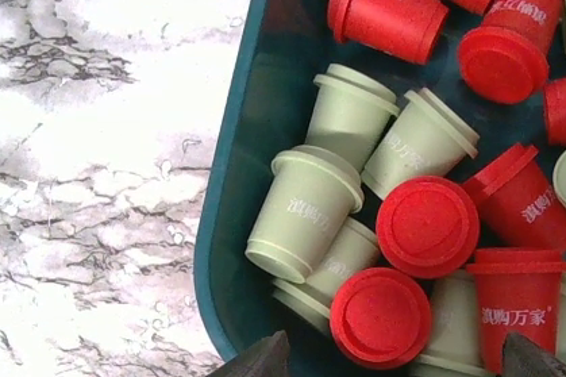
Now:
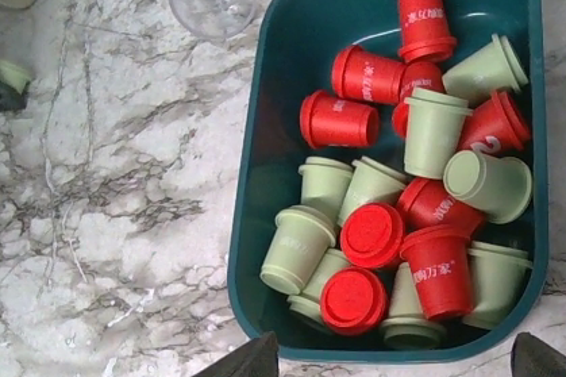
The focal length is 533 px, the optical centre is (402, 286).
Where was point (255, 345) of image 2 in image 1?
on the gripper
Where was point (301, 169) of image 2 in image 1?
[322, 81]
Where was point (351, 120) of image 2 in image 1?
[412, 21]
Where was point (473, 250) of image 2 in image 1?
[565, 288]
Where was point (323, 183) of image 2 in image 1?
[353, 113]
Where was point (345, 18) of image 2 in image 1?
out of view
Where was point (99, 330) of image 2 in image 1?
out of view
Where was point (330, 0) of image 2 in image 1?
out of view
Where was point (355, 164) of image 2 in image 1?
[410, 97]
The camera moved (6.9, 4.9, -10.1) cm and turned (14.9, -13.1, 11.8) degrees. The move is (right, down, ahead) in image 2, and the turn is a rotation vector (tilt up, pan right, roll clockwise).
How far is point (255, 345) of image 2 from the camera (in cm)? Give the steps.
Match in image 1: it moves with the camera, so can't triangulate
Estimated depth ≈ 13.1 cm
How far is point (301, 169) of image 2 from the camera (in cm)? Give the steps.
Match in image 1: (322, 81)
Lens distortion: small
With the camera's turn undone = (322, 81) rotated by (-14.9, 13.1, -11.8) degrees = (422, 237)
Shift in x = 422 − 301 = 121 px
Pixels from centre = 422 − 402 = 20 px
Depth = (focal length × move right − pixels from centre × move ahead) ÷ shift = (533 × 6.9 − 20 × (-10.1)) ÷ 121 = (3677.7 − (-202)) ÷ 121 = 3879.7 ÷ 121 = 32.1 cm
